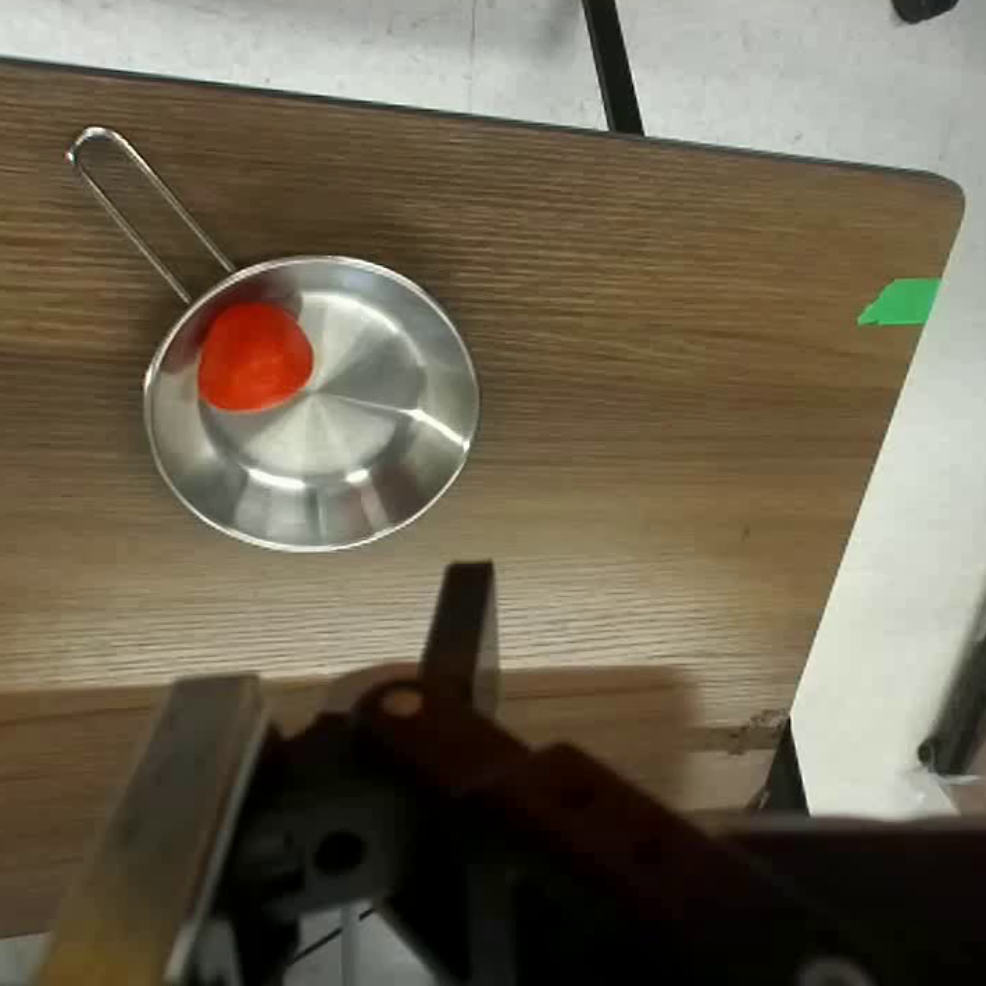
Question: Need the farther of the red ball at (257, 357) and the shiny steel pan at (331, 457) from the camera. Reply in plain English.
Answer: Comparing how far the red ball at (257, 357) and the shiny steel pan at (331, 457) are from the camera, the farther is the shiny steel pan.

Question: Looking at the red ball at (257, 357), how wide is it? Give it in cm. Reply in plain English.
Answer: The width across the red ball at (257, 357) works out to 4.3 cm.

